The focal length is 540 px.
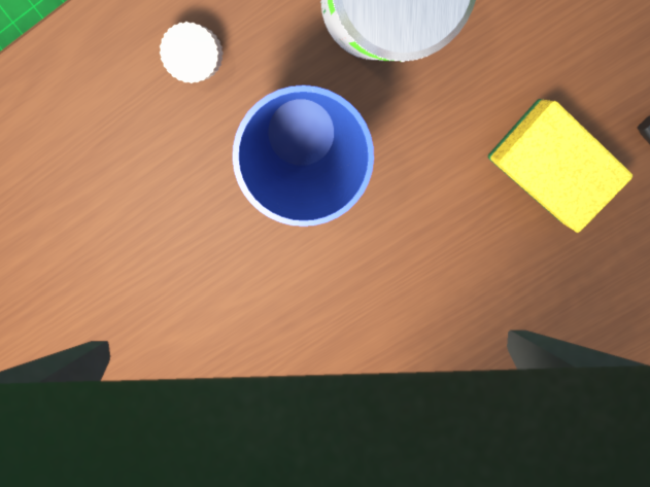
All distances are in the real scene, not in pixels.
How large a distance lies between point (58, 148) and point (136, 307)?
0.133 metres

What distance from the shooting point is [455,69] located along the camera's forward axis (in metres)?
0.385

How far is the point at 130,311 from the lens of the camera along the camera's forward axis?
0.433 metres

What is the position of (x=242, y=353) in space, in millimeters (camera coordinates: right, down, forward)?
(-68, 92, 451)

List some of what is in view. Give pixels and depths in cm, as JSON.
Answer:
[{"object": "cap", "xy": [191, 53], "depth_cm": 34.7}, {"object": "sponge", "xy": [559, 164], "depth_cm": 38.3}, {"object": "cup", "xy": [303, 155], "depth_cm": 39.5}]

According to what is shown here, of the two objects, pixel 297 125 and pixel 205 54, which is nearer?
pixel 205 54

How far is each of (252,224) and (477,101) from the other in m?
0.189

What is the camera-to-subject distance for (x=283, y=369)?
45.8 centimetres

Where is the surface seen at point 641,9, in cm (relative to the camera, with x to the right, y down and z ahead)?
(22.1, -16.4, 37.9)

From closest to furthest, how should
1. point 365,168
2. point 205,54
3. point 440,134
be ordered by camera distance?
point 365,168, point 205,54, point 440,134

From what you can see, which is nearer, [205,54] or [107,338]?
[205,54]

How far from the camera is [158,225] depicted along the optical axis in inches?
16.18

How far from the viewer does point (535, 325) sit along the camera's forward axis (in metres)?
0.457

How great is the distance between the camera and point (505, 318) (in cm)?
45.3

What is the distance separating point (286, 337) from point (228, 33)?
23.7 cm

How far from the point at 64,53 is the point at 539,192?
0.344m

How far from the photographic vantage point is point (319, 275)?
431mm

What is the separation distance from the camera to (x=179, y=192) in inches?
15.88
